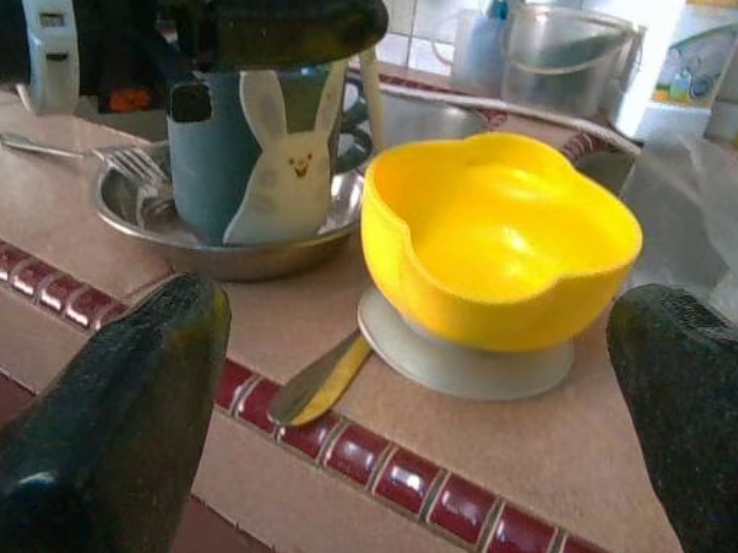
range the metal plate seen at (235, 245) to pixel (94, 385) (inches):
8.4
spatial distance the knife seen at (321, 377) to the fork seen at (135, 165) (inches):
6.8
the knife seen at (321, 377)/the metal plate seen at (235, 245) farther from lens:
metal plate
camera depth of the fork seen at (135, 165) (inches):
12.6
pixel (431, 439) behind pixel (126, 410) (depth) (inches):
5.9
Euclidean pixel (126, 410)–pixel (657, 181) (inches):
21.0
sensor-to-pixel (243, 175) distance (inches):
10.0
